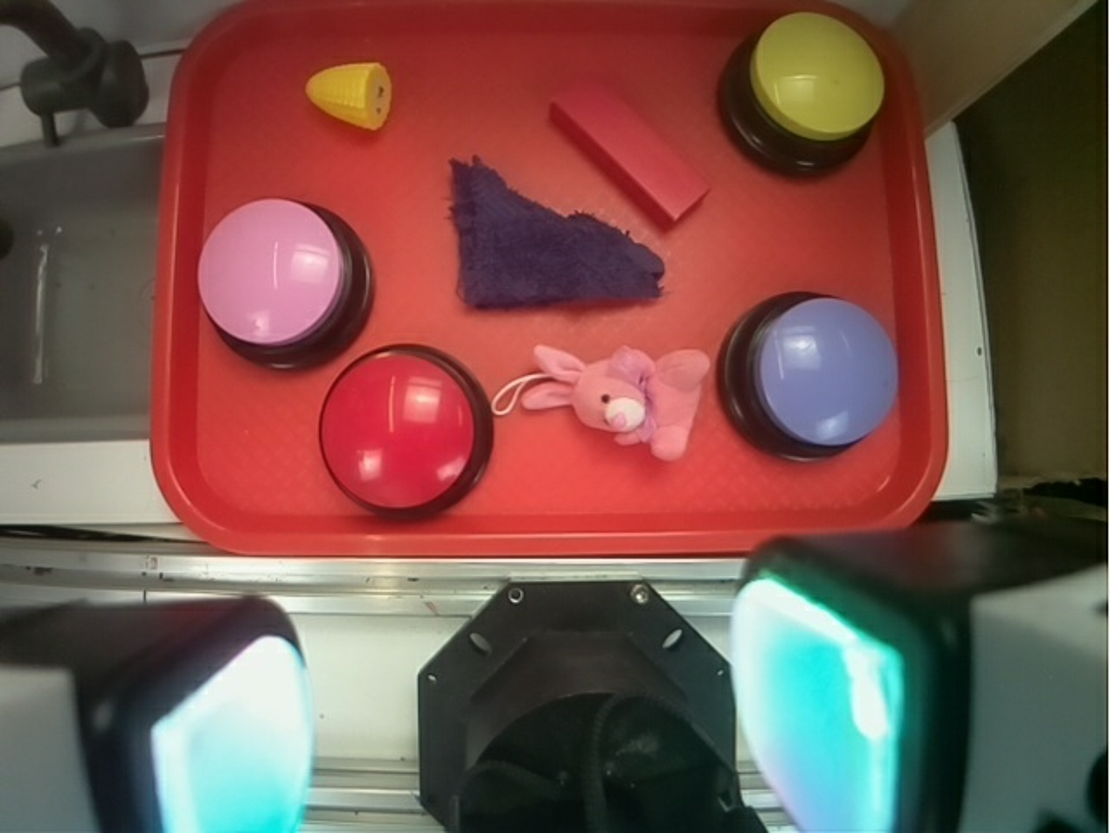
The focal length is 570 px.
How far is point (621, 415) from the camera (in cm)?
27.3
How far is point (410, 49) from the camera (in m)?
0.30
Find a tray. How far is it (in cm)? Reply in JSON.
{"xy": [476, 68], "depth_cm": 30.3}
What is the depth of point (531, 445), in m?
0.29
